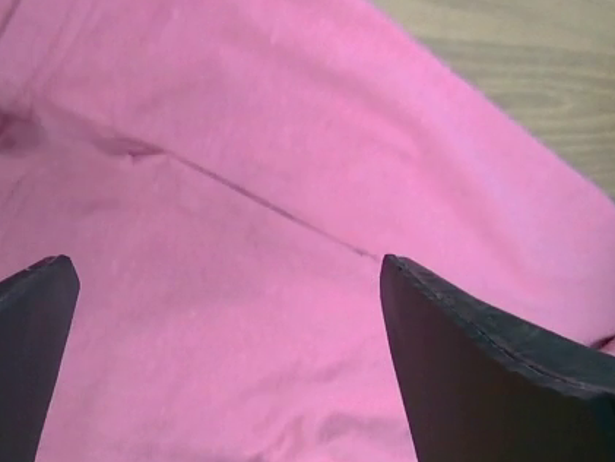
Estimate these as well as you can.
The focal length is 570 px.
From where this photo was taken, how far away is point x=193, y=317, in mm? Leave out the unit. 249
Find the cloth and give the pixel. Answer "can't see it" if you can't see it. x=260, y=138
